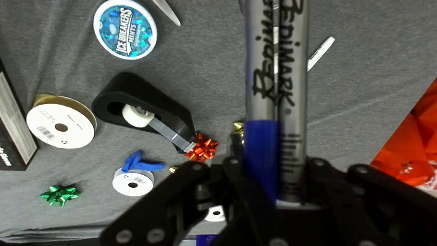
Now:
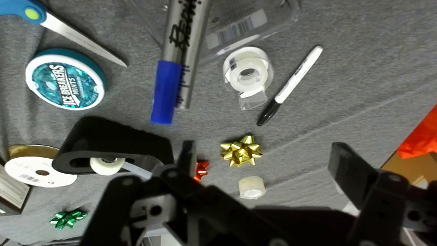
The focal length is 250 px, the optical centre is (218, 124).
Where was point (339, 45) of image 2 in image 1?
[346, 40]
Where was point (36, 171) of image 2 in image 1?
[56, 125]
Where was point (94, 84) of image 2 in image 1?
[150, 34]
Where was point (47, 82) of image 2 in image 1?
[110, 25]
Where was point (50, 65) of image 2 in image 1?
[121, 7]
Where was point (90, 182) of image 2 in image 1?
[98, 152]
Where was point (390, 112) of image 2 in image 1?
[375, 113]
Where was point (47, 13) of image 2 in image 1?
out of view
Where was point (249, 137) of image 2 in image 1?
hidden
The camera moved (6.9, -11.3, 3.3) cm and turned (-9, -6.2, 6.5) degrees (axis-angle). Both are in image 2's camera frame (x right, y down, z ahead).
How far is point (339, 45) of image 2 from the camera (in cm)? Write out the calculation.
In image 1: (346, 40)
Lens distortion: small
Corrected for the turn = (346, 40) rotated by (9, 6.2, -6.5) degrees = (380, -32)
Parallax in y = -32 - 45 = -77 px
Pixels from centre = -32 - 124 = -156 px
Depth = (focal length * move down - pixels from centre * move ahead) / parallax = (250 * (-11.3) - (-156) * 3.3) / (-77) = (-2825 - (-514.8)) / (-77) = -2310.2 / (-77) = 30.0 cm
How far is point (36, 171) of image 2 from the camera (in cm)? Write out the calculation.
In image 1: (56, 125)
Lens distortion: small
Corrected for the turn = (56, 125) rotated by (9, 6.2, -6.5) degrees = (90, 103)
Parallax in y = 103 - 171 = -68 px
Pixels from centre = 103 - 124 = -21 px
Depth = (focal length * move down - pixels from centre * move ahead) / parallax = (250 * (-11.3) - (-21) * 3.3) / (-68) = (-2825 - (-69.3)) / (-68) = -2755.7 / (-68) = 40.5 cm
